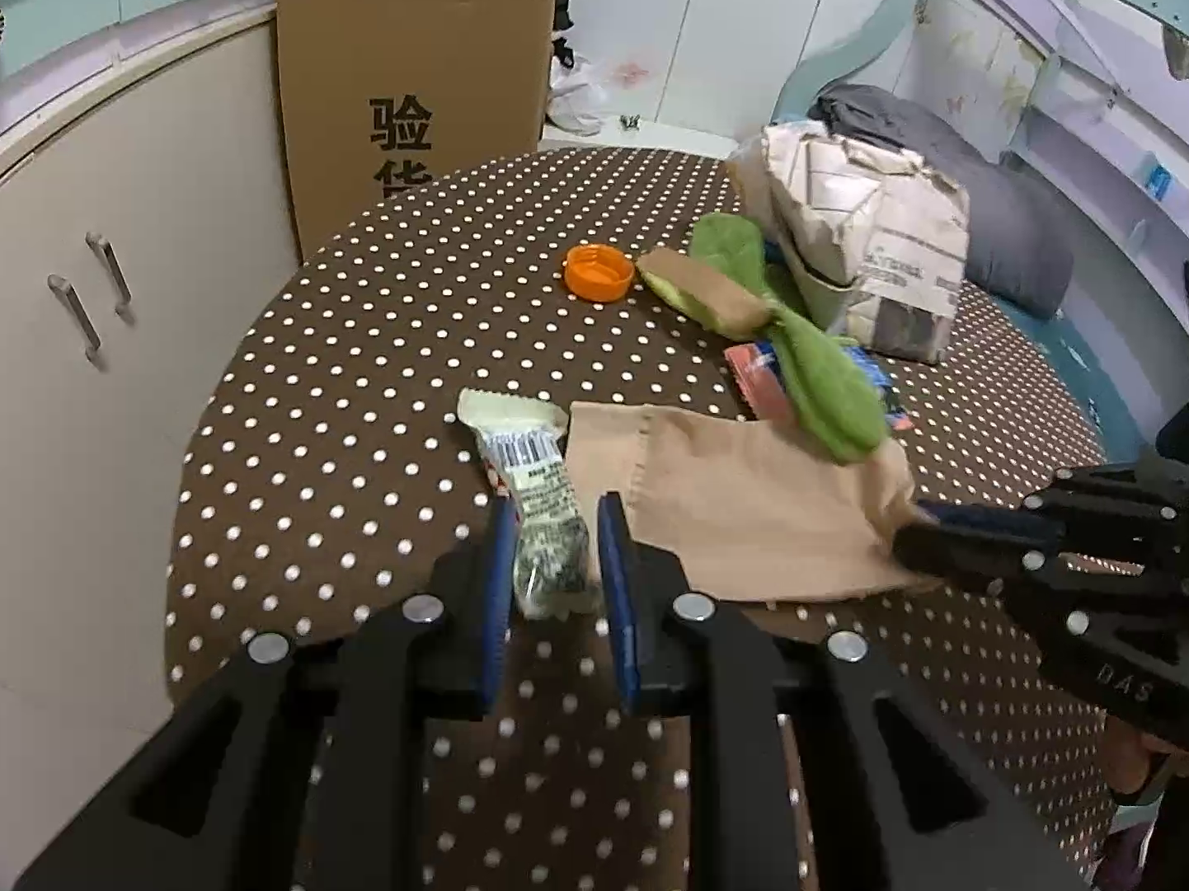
Any idea how wide the orange cap is? Reply in plain English. Don't guess: give "N/A" if it isn't shown.
From the image, the width of the orange cap is estimated at 0.034m.
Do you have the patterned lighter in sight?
no
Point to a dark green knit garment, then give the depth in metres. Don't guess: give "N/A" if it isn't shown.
N/A
Can you see a crumpled paper bag?
yes
Locate the polka-dot desk and estimate the distance from the camera (metres). Don't guess: give "N/A" if it isn't shown.
(384, 361), 0.183m
Give the pixel coordinates of a crinkled snack wrapper. Don't guess: give "N/A" if it isn't shown.
(537, 493)
